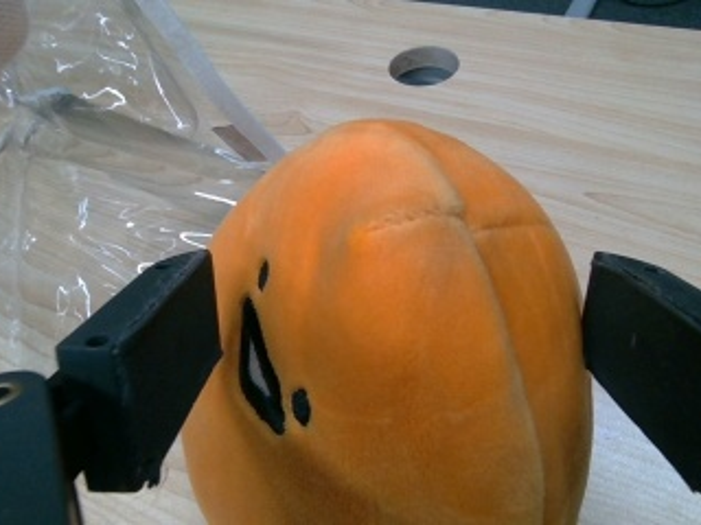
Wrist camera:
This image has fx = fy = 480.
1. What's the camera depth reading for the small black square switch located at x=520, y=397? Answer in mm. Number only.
not in this picture
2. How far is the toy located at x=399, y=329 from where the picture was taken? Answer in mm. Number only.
74
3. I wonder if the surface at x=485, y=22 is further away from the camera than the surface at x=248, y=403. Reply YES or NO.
YES
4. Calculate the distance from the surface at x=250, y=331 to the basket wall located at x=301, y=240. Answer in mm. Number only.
basket wall not found
